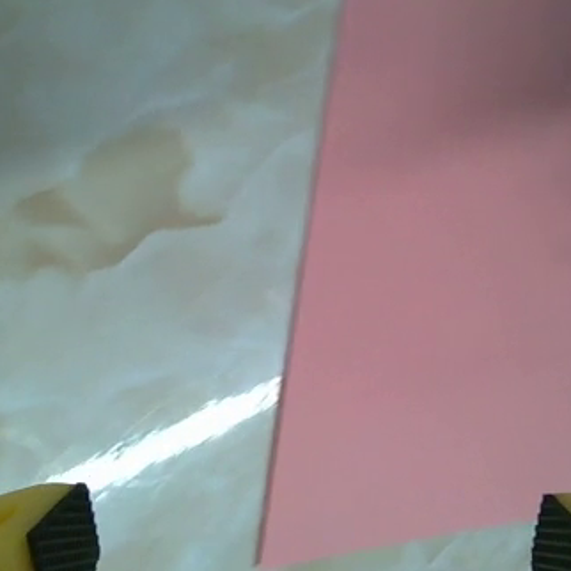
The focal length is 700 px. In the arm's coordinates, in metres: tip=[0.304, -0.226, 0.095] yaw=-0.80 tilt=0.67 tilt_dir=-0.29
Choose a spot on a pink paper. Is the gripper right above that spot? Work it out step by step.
Pink paper: pixel (541, 110)
Going straight down, the gripper lands at: (114, 375)
Offset right in the picture: about 0.140 m
Offset up in the picture: about 0.065 m
Picture right, in the arm's axes = (cos(yaw), sin(yaw)) = (cos(-0.80), sin(-0.80)) = (0.697, -0.717)
Picture up, in the arm's axes = (-sin(yaw), cos(yaw)) = (0.717, 0.697)
Move = offset right * picture right + offset up * picture up = 0.140 * (0.697, -0.717) + 0.065 * (0.717, 0.697) = (0.144, -0.055) m
New position = tip + move = (0.304, -0.226) + (0.144, -0.055) = (0.448, -0.281) m
Distance to move = sqrt(0.144^2 + (-0.055)^2) = 0.154 m
Lined up (within 0.02 m)? 0.154 >= 0.02, so no
